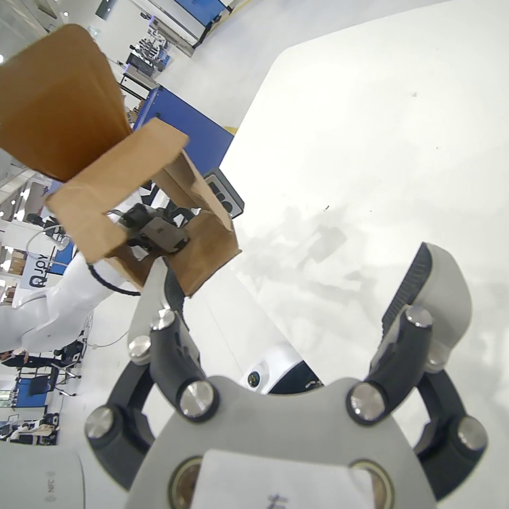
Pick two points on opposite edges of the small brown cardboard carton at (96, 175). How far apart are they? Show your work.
Actual span ≈ 7.6 cm
Opposite edges: (53, 212), (162, 122)
Span in pixels = √((162 - 53)² + (212 - 122)²) = 141 px
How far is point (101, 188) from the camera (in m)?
0.113
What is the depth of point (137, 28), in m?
4.507
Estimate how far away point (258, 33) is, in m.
2.835
